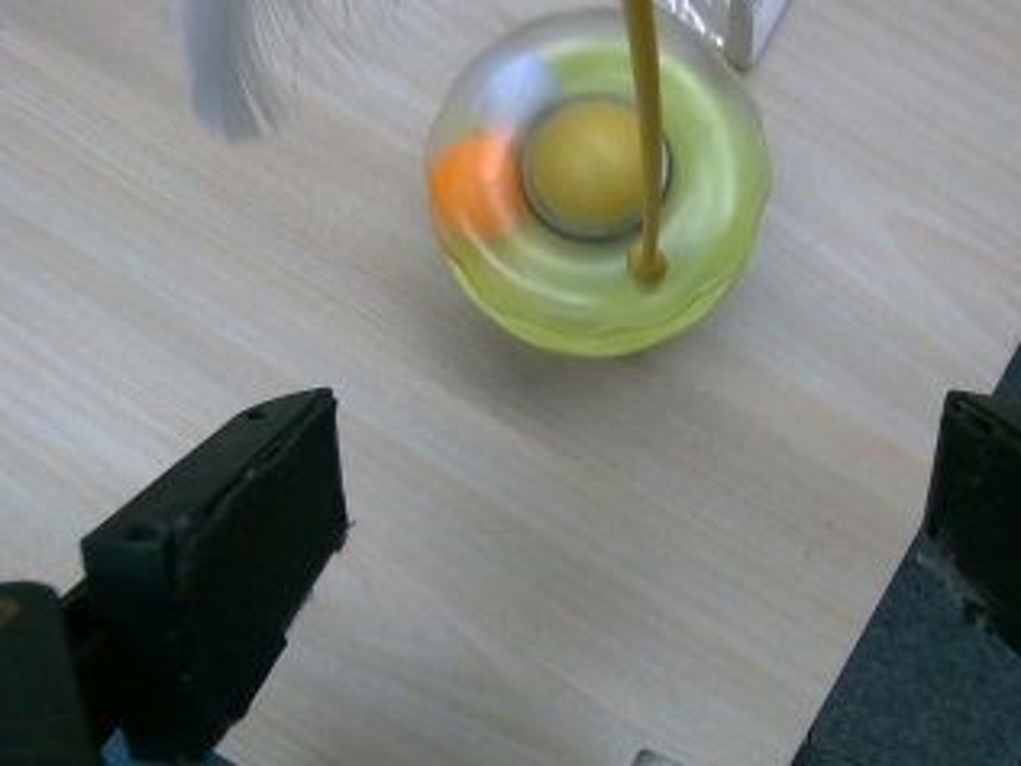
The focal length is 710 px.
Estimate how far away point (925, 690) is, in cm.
85.9
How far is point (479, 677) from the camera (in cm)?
21.5
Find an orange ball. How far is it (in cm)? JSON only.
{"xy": [473, 176], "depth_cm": 17.5}
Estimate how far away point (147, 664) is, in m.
0.063
